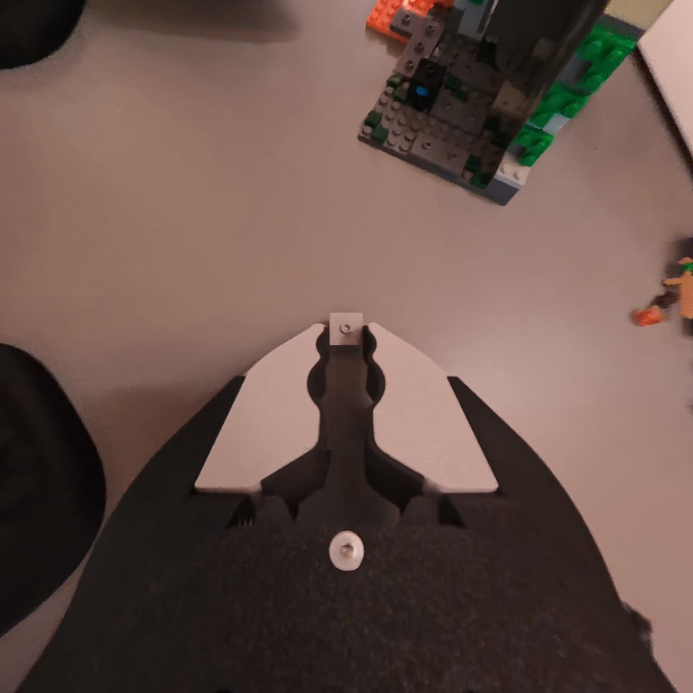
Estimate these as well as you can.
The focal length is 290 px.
**Question:** Tell me the distance between the camera and the grey table @ (187, 232). I need it in cm. No need to be exact.
**Answer:** 16 centimeters

**Question:** Is the point at (82, 332) farther from the camera than the orange plate @ (390, 14), or is it the other way around?
**Answer:** the orange plate @ (390, 14)

**Question:** Measure the straight-line distance from the grey table @ (187, 232) to the point at (438, 9). I need it in cm. No need to be exact.
**Answer:** 22 centimeters

